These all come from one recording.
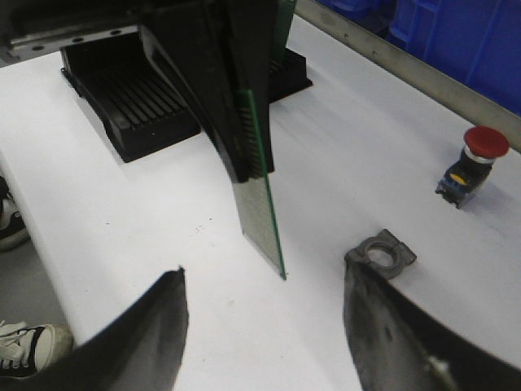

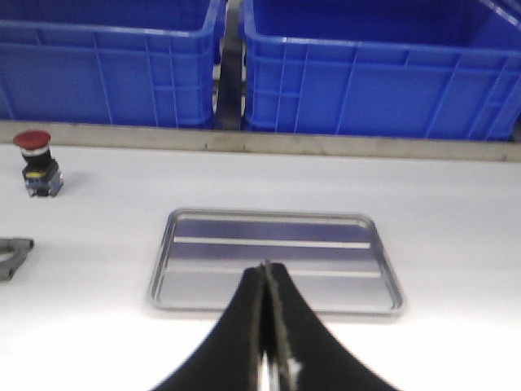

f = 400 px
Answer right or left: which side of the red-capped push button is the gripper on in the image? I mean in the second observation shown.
Right
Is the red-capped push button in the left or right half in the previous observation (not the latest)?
Right
